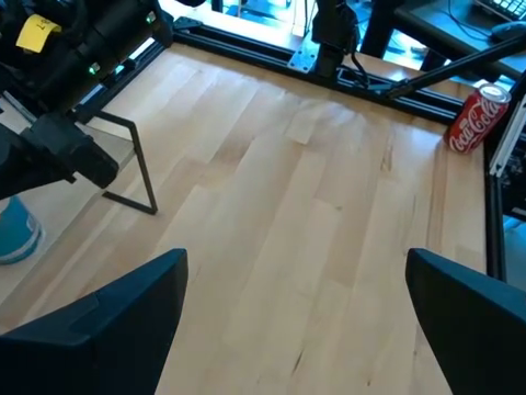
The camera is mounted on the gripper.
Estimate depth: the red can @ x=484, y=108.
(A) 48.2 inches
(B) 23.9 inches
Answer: (B) 23.9 inches
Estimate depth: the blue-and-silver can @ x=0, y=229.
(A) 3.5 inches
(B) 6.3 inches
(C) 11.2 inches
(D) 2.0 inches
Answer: (C) 11.2 inches
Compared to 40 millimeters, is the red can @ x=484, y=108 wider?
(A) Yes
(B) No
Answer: (A) Yes
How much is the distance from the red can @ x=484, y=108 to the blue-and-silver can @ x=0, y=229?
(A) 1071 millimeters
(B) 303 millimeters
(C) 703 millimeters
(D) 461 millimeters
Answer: (C) 703 millimeters
